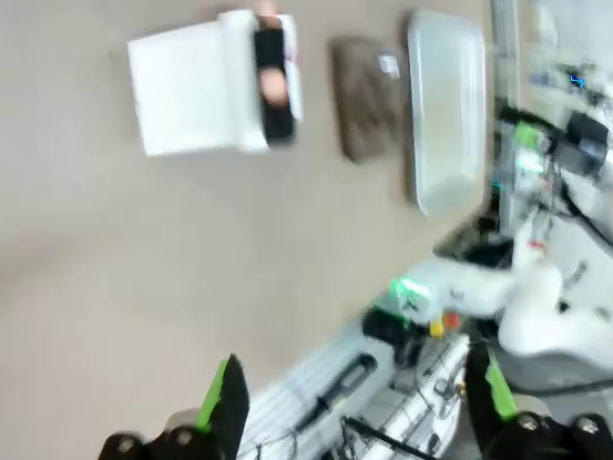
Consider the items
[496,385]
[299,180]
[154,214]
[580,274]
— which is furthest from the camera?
[580,274]

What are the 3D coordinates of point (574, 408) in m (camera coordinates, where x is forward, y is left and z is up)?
(2.620, -2.265, -1.501)

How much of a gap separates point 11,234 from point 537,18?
2395mm

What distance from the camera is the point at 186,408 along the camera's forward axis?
0.41 meters

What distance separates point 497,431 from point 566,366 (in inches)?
160.99

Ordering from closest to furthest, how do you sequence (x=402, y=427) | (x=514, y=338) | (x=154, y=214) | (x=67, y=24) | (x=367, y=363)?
(x=67, y=24), (x=154, y=214), (x=514, y=338), (x=367, y=363), (x=402, y=427)

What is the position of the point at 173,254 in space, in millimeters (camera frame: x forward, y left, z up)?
(370, 128, -22)

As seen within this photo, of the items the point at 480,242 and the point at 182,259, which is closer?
the point at 182,259

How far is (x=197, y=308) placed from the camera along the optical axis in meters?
0.40

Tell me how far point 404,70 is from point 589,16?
3.23m

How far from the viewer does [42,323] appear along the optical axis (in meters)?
0.28

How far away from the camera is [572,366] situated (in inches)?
121.82

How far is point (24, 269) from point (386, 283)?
0.56m

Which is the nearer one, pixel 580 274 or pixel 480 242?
pixel 480 242

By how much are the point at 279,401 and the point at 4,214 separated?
25.38 inches

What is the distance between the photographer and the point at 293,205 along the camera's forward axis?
0.48 m

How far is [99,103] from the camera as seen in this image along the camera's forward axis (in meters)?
0.29

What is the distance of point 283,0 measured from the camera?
397 millimetres

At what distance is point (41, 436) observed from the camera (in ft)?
0.92

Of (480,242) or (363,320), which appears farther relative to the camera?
(480,242)

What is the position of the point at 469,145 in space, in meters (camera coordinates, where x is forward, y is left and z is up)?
(0.826, -0.359, 0.190)

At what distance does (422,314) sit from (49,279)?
0.90 metres

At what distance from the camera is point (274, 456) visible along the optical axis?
2.482 feet
